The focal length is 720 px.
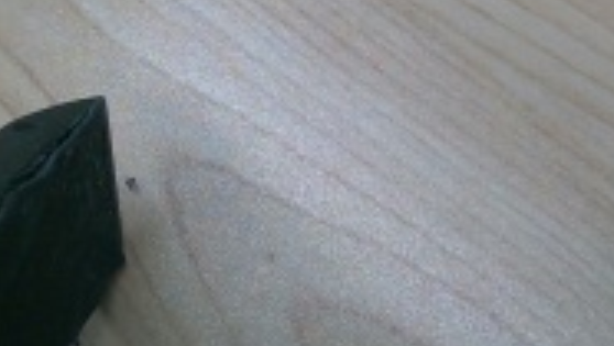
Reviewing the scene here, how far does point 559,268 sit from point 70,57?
0.260 feet

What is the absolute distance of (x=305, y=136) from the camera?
0.347 feet

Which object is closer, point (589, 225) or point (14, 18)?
point (589, 225)

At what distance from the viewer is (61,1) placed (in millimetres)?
118

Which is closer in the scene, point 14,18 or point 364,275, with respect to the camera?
point 364,275

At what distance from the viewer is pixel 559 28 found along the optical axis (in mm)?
108

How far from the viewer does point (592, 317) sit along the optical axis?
9.3cm

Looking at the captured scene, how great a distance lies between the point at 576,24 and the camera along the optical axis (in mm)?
108

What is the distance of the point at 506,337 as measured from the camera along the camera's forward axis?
0.093m

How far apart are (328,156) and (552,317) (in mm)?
37

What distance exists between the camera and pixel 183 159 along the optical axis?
0.348 ft

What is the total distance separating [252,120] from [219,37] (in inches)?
0.62

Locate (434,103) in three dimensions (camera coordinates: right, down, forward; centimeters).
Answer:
(1.9, -1.0, 10.6)

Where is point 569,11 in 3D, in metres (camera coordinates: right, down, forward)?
(0.042, -0.026, 0.109)

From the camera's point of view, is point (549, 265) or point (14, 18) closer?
point (549, 265)

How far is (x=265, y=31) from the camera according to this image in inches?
4.45

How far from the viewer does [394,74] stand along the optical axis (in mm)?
108

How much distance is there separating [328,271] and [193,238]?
0.019m

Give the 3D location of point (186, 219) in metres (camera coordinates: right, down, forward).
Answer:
(-0.016, 0.006, 0.103)
